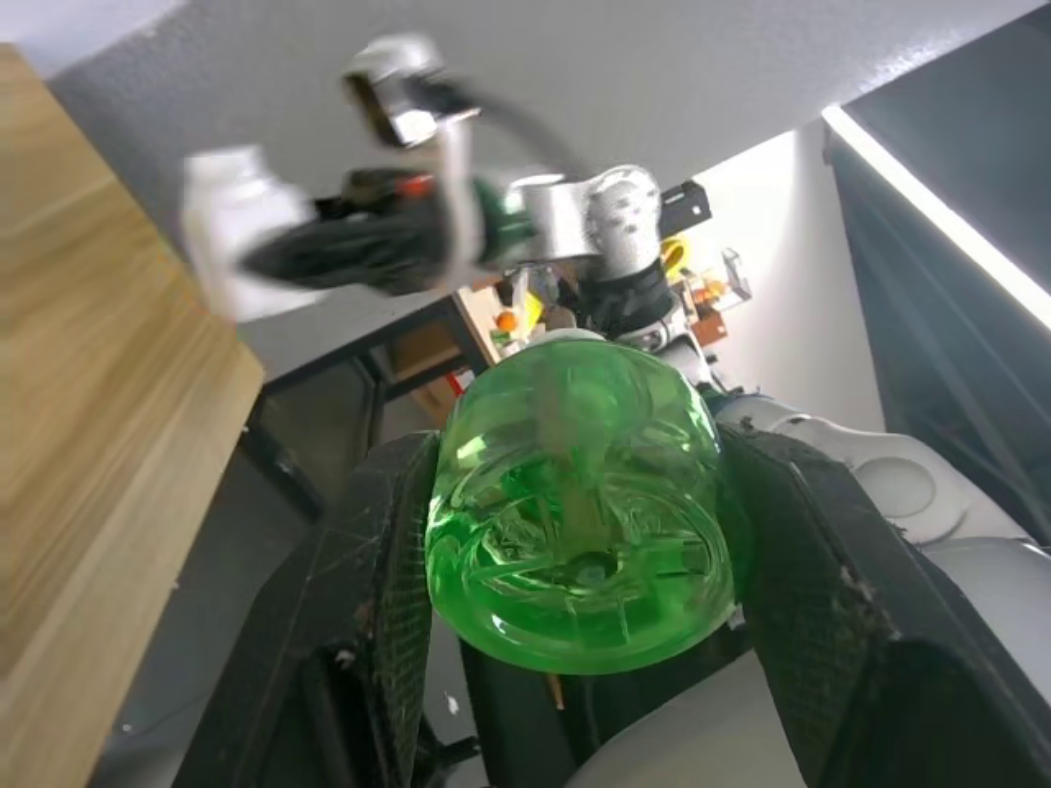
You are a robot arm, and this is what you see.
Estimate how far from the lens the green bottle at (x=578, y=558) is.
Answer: I'd say 3.5 in.
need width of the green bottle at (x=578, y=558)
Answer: 1.5 in, roughly.
